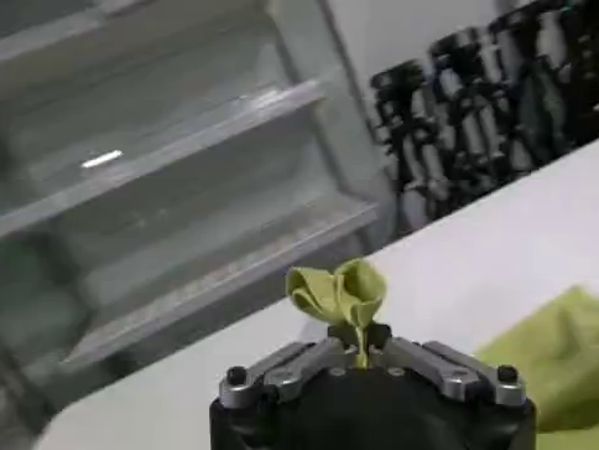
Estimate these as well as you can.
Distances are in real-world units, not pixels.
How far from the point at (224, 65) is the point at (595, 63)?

127.4 centimetres

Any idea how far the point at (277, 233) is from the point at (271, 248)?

11.3 centimetres

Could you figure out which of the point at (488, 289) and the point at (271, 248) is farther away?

The point at (271, 248)

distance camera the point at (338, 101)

111.7 centimetres

